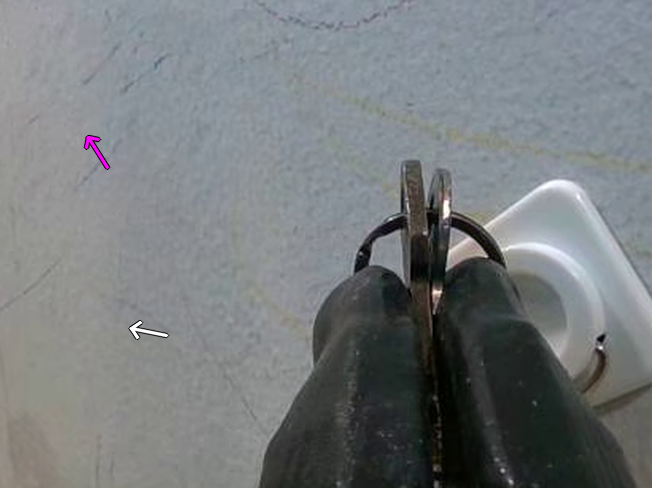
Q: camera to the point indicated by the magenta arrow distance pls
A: approximately 22.8 cm
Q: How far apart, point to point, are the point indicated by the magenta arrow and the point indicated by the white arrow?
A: approximately 6.7 cm
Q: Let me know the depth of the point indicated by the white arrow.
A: approximately 22.7 cm
